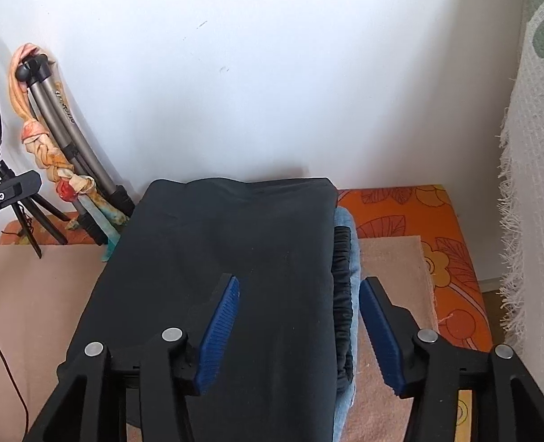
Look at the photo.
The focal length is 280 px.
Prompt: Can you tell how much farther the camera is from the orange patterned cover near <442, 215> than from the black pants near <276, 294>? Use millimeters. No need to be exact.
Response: Approximately 126 millimetres

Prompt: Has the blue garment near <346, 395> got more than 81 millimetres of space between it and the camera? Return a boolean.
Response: True

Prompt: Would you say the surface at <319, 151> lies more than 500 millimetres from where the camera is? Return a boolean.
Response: False

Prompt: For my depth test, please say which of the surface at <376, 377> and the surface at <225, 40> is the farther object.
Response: The surface at <225, 40>

